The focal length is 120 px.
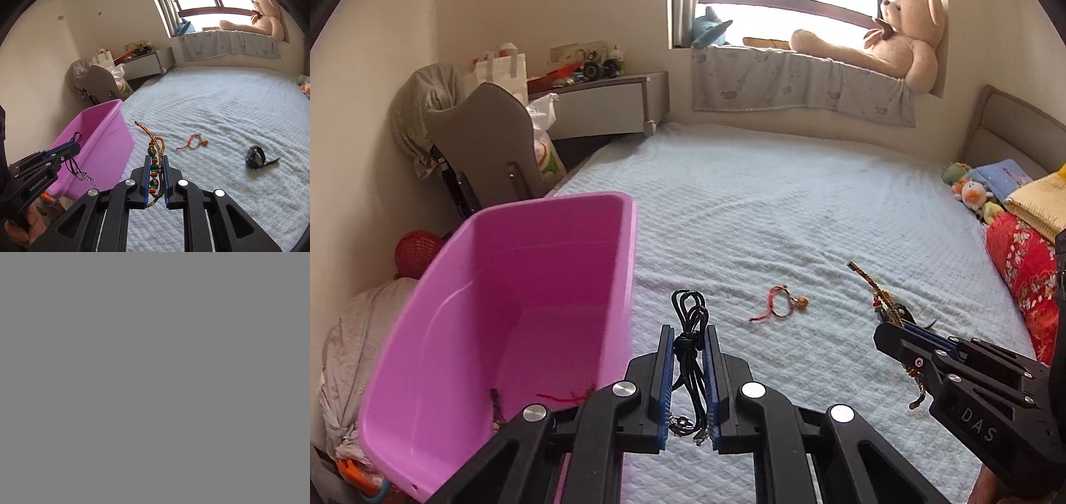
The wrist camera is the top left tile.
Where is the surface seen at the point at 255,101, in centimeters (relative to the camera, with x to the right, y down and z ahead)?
(51.1, -15.9, 43.5)

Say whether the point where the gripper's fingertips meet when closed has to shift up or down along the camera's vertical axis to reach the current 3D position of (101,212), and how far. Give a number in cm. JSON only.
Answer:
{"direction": "down", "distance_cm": 1.8}

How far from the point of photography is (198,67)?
3.451 feet

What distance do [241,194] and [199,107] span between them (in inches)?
16.37

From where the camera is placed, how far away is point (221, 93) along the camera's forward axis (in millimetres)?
561

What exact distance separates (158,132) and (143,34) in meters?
1.295

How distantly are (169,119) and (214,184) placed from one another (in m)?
0.337

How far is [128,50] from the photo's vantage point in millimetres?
1250

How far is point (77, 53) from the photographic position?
105.4 cm

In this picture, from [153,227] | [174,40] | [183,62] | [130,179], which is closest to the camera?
[130,179]

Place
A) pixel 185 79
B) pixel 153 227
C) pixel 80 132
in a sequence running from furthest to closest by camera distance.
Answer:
pixel 185 79 > pixel 80 132 > pixel 153 227

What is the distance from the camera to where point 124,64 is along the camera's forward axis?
98.8 centimetres

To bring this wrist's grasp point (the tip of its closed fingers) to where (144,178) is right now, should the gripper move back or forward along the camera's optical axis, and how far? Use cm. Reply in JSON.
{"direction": "back", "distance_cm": 4.3}

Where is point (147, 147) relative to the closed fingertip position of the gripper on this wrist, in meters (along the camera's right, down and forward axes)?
(-0.032, 0.020, 0.315)

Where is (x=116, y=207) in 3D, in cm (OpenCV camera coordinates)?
(-2.2, 4.3, 5.6)

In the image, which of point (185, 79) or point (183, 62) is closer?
point (185, 79)

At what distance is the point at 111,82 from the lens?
0.830 m

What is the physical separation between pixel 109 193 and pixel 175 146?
0.346 meters

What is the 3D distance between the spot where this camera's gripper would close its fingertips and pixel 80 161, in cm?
17.7

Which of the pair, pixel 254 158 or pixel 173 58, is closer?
pixel 254 158

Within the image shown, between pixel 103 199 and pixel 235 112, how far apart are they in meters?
0.546

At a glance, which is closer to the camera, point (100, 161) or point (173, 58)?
point (100, 161)

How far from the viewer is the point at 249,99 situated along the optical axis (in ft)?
1.509

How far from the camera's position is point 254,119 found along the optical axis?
14.32 inches

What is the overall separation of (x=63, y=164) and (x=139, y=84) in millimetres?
1053

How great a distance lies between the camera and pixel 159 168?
0.114 metres

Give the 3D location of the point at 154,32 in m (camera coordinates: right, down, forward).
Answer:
(-0.011, -1.127, 0.993)
